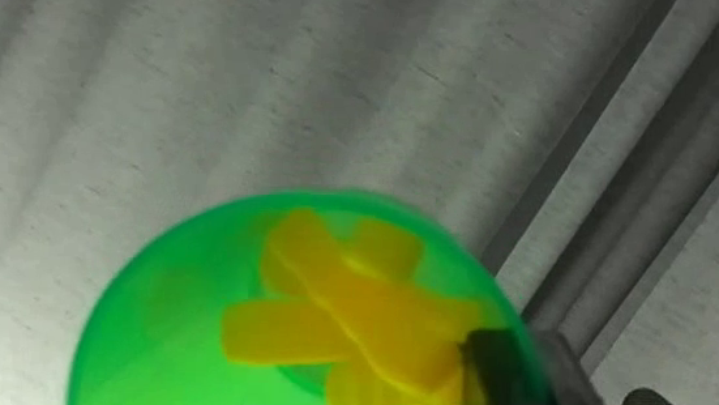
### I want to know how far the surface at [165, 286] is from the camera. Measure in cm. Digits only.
17.6

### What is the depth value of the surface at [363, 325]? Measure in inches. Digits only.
6.6

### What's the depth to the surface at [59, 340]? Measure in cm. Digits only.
144.3

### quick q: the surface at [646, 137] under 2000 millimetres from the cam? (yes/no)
yes

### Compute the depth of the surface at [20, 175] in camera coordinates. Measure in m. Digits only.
1.541

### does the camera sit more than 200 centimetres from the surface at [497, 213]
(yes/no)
no

